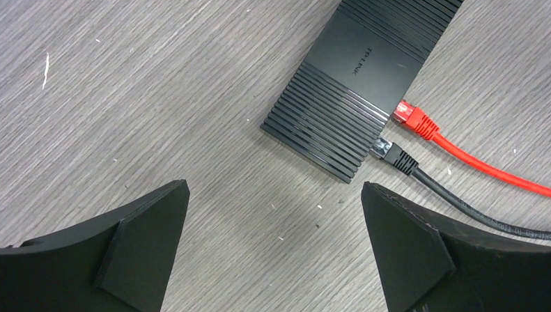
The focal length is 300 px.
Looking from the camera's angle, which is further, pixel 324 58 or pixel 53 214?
pixel 53 214

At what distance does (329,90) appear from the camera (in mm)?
185

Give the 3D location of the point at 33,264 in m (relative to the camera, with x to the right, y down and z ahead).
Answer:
(-0.046, 0.021, 0.058)

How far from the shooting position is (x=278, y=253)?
0.688ft

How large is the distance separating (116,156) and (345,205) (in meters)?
0.16

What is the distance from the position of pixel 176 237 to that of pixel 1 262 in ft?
0.28

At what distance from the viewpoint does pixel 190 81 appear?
212 millimetres

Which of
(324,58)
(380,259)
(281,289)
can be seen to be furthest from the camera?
(281,289)

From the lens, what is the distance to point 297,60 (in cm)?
21.2

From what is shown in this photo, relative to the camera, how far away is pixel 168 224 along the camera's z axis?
0.12 metres

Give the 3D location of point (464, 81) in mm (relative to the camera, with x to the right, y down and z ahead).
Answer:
(135, -53, 211)

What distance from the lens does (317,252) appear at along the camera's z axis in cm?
21.0

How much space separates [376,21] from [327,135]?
0.08 metres

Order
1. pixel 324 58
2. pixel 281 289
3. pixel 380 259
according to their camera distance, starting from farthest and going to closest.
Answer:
1. pixel 281 289
2. pixel 324 58
3. pixel 380 259

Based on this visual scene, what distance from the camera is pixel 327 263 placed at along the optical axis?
20.9cm

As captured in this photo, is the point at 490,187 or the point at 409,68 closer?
the point at 409,68

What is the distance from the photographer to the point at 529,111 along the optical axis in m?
0.21

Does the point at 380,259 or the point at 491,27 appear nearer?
the point at 380,259

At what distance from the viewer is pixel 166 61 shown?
0.21m

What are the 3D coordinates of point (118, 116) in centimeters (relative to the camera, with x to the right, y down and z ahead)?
(-11.0, -2.8, 21.1)

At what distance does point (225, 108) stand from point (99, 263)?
14.6 centimetres

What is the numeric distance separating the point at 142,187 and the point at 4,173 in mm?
97

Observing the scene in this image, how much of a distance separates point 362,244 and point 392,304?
0.321ft
